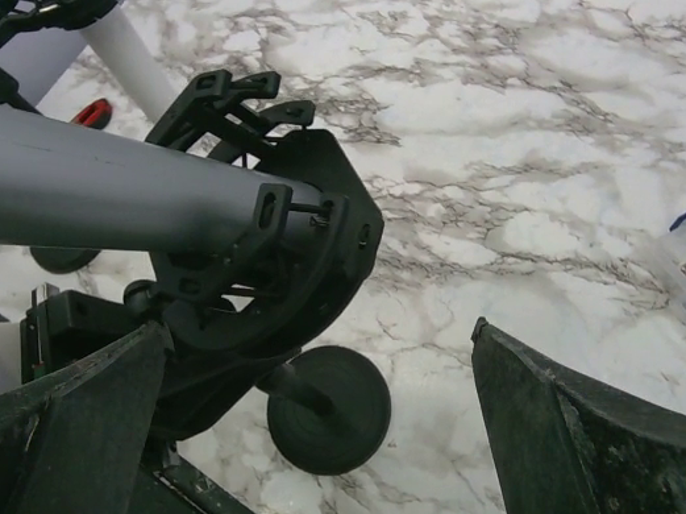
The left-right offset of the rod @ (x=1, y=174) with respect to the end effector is 74 mm left.
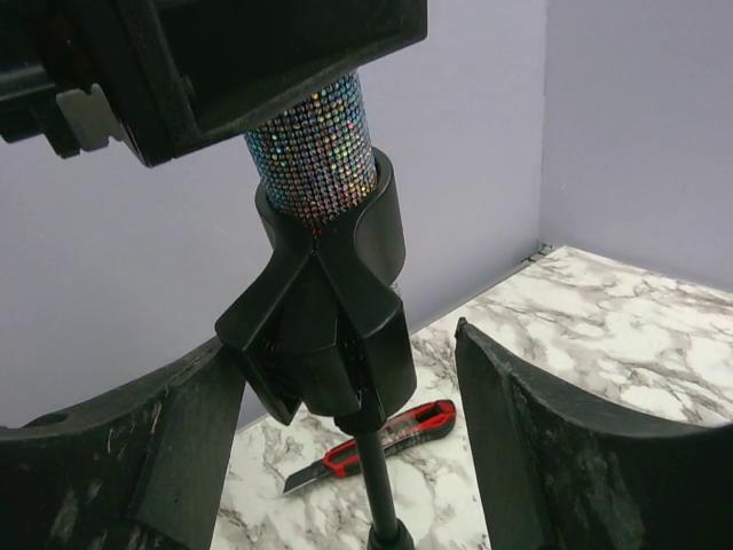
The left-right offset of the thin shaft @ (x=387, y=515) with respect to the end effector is 14 mm right.
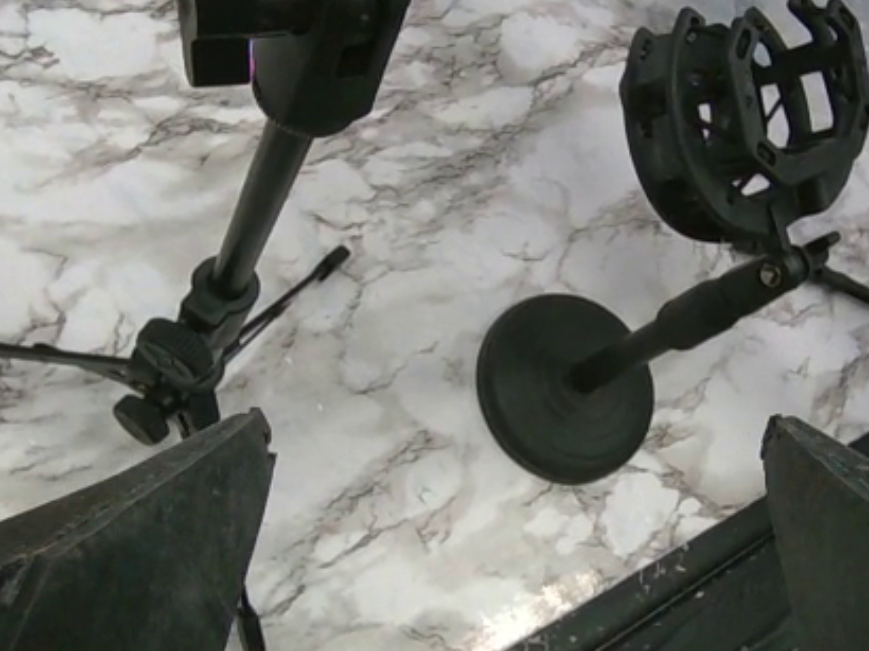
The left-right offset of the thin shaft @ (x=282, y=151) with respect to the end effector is 50 mm left.
